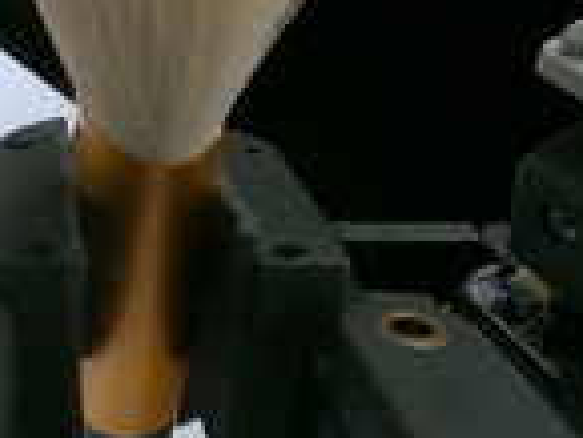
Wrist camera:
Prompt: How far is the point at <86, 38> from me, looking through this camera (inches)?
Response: The depth is 3.4 inches.

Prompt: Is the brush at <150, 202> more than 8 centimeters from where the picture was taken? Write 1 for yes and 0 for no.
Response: 1

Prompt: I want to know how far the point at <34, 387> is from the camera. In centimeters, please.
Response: The camera is 8.6 centimeters from the point at <34, 387>.

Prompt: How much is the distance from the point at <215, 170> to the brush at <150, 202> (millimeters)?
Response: It's about 9 millimeters.

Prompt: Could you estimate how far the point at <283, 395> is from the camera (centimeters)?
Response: The depth is 9.3 centimeters.

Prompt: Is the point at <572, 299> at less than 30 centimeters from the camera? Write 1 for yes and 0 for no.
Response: 1

